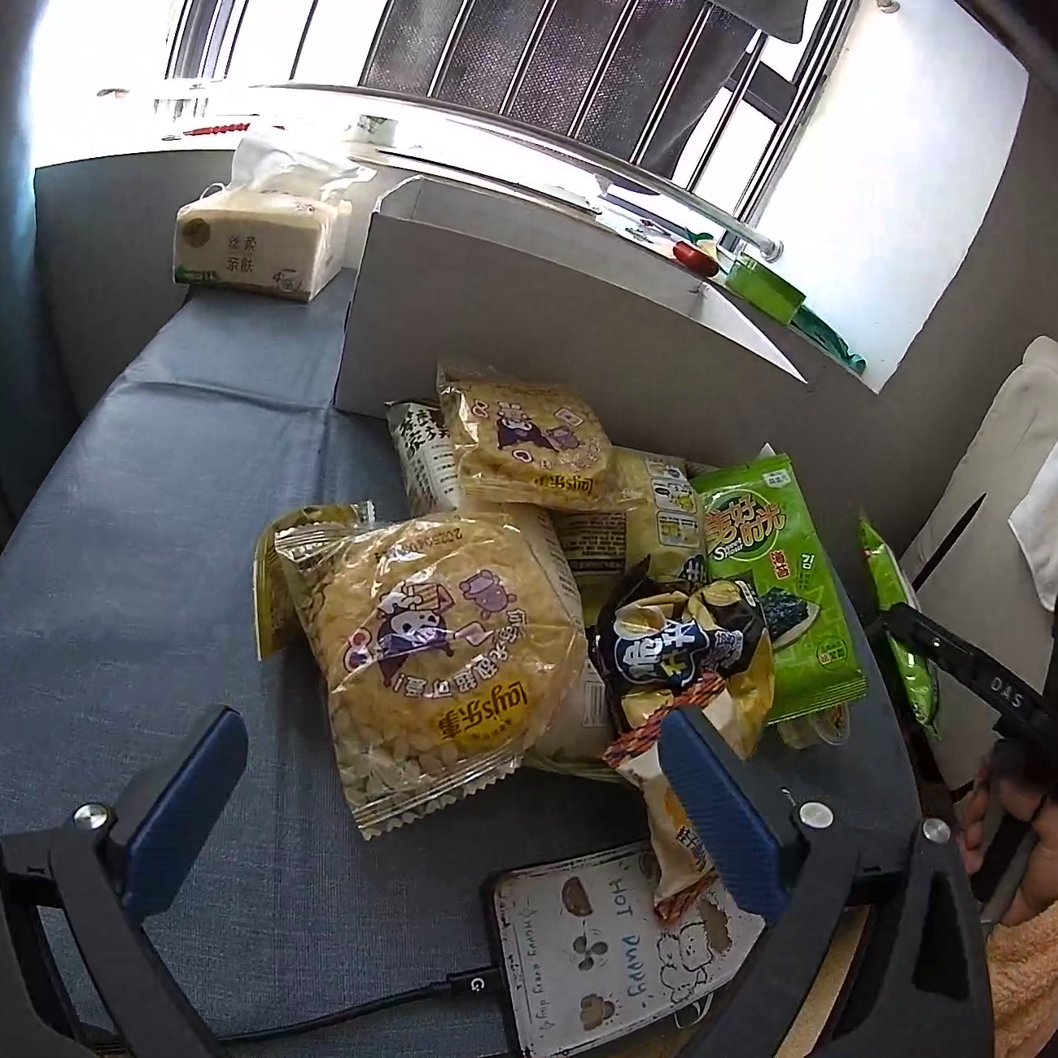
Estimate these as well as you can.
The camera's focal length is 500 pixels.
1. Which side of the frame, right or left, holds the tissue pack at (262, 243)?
left
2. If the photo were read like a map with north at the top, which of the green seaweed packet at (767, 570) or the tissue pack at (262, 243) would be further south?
the green seaweed packet
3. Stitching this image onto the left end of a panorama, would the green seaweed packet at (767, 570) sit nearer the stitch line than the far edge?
yes
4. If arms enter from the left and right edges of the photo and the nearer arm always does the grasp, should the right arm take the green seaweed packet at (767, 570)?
yes
